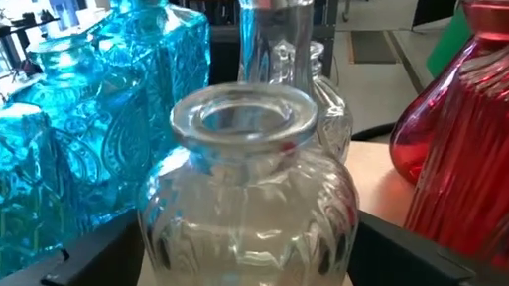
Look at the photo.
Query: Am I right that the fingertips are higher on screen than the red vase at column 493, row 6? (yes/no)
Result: No.
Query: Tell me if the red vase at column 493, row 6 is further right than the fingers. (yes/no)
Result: Yes.
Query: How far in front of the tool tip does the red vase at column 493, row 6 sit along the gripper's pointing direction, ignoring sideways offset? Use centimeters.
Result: Around 5.8 cm.
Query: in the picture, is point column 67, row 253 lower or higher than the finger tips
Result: Lower.
